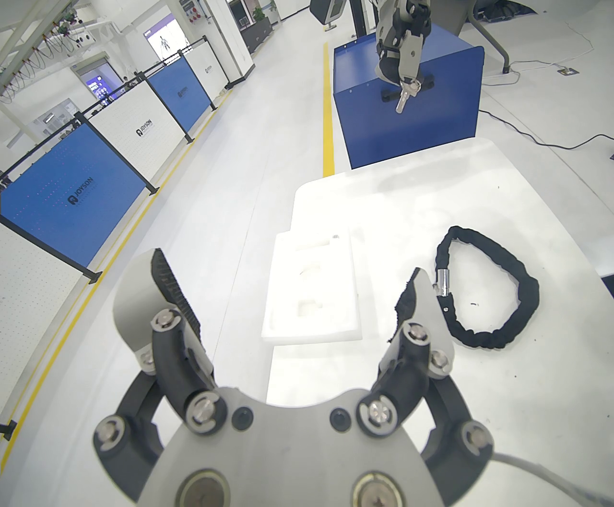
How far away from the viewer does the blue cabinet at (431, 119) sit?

approx. 68.0 centimeters

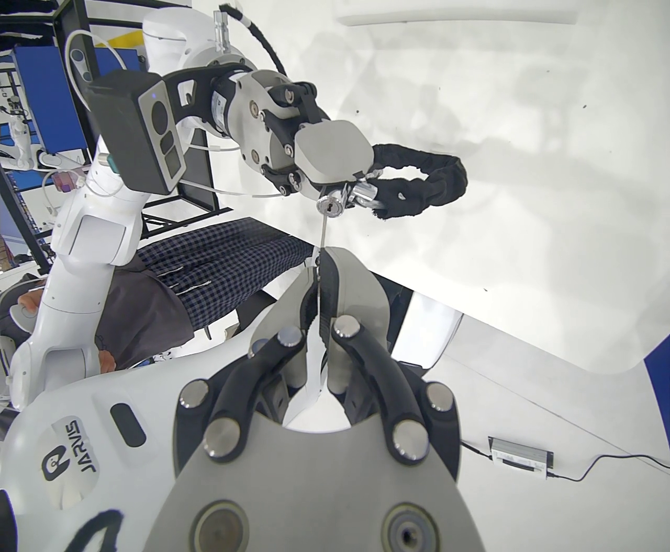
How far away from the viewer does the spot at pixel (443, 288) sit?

approx. 47.1 centimeters

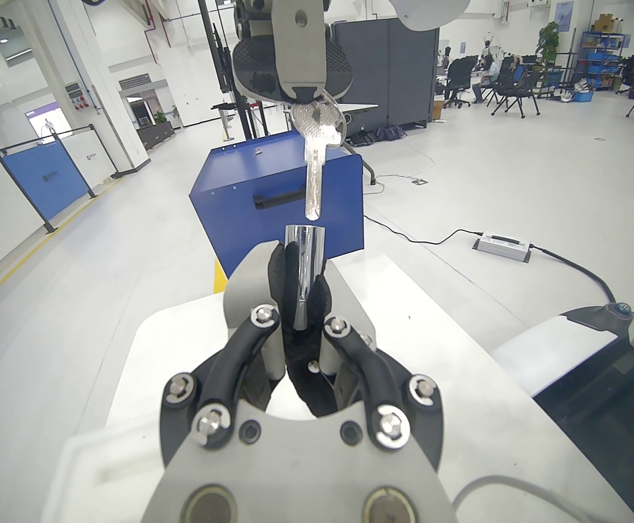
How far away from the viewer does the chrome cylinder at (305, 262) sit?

approx. 11.9 centimeters

